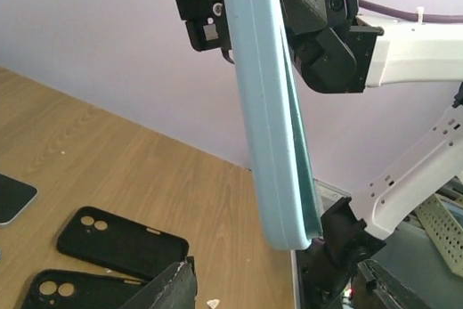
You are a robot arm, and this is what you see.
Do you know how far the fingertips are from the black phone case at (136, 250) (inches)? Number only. 15.6
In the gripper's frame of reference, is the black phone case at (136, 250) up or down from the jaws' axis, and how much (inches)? down: 8.9
